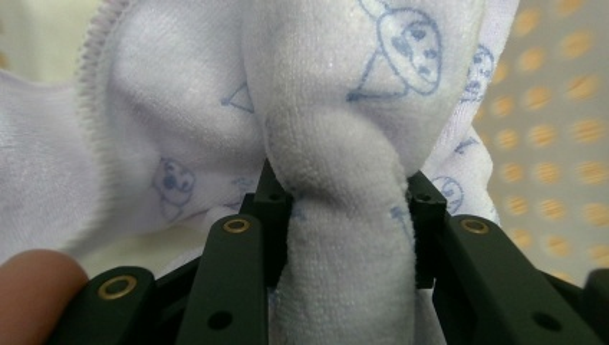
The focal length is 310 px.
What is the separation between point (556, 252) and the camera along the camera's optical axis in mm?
126

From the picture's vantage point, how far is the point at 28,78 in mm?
130

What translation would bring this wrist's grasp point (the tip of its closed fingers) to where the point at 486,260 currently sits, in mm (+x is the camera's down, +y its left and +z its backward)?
(10, -27, 52)

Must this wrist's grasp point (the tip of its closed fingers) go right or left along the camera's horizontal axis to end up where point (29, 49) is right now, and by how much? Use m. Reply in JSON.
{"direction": "left", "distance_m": 0.125}

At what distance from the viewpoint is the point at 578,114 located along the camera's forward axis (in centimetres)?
11.0

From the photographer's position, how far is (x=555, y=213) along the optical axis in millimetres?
123

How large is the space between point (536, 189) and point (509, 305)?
0.335ft

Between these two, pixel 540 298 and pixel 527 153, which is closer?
pixel 540 298

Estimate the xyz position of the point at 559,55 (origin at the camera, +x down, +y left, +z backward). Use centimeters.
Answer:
(-4.3, -9.2, -11.2)

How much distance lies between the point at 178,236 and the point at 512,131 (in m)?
0.152

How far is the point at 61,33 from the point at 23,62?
1.9cm

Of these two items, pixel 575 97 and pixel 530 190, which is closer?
pixel 575 97

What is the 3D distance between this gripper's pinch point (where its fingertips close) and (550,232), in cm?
9.4

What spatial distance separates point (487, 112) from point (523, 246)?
0.207 ft

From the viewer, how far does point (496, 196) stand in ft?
0.488

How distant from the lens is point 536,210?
13.1cm

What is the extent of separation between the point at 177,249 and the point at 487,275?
119 mm

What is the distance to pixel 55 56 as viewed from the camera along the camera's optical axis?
0.134 metres

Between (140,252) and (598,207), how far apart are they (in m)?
0.177

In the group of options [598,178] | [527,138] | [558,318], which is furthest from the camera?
[527,138]

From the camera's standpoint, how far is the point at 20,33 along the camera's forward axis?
128mm

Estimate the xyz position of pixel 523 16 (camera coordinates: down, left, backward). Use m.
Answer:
(-0.061, -0.086, -0.122)

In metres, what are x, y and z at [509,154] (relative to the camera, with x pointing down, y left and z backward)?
(-0.008, -0.091, -0.138)

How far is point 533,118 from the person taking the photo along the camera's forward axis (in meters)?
0.125

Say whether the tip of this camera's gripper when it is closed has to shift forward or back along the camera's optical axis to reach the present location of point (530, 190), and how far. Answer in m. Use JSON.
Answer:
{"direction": "forward", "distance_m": 0.018}

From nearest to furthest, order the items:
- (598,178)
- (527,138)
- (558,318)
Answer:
(558,318) < (598,178) < (527,138)
